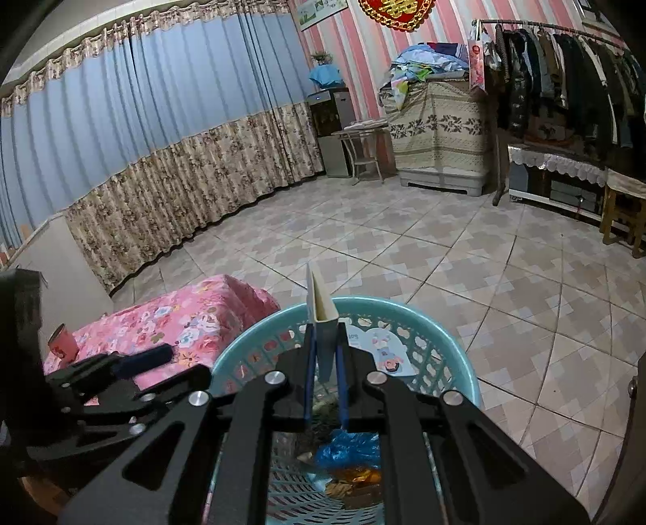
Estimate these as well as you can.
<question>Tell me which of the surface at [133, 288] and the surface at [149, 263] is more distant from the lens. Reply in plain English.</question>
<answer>Checking the surface at [133, 288] against the surface at [149, 263], the farther from the camera turns out to be the surface at [149, 263].</answer>
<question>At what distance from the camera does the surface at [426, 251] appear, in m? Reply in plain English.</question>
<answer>The photo places the surface at [426, 251] at a depth of 1.2 metres.</answer>
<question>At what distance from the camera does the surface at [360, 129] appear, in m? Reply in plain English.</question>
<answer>The camera is separated from the surface at [360, 129] by 2.0 metres.</answer>
